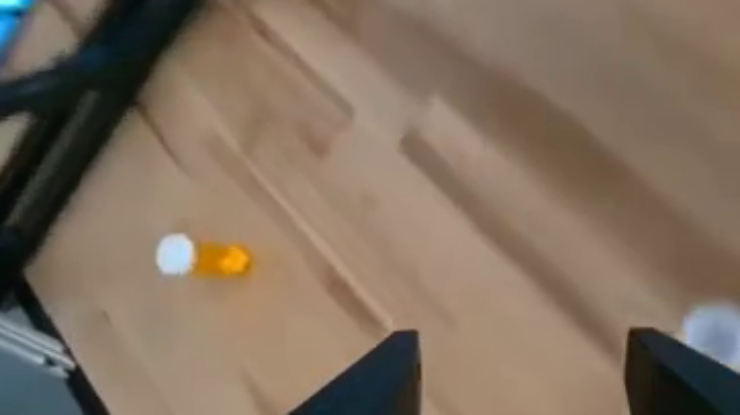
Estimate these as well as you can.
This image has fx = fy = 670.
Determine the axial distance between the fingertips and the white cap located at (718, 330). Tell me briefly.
Close to 164 millimetres.
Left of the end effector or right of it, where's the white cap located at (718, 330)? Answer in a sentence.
That's right.
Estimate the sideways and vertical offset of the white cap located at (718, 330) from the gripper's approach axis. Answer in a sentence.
You'd move 98 millimetres right and 83 millimetres down.
